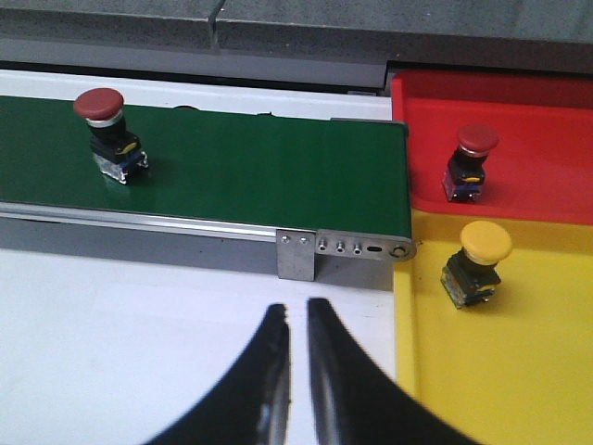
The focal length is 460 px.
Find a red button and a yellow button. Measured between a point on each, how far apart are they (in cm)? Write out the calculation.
Red button: pixel (99, 104), depth ~ 36.9 cm
Yellow button: pixel (486, 243), depth ~ 34.7 cm
Difference across the image ~ 32.1 cm
Depth difference = 36.9 - 34.7 = 2.2 cm
Total distance = sqrt(difference across the image**2 + depth difference**2) = sqrt(32.1**2 + 2.2**2) = 32.2 cm
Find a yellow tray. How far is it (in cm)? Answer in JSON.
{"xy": [501, 366], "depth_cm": 35.9}
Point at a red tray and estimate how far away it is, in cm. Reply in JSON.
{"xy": [538, 169], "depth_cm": 51.1}
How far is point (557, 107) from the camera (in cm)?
58.8
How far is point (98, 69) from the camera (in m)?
0.66
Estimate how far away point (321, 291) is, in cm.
41.0
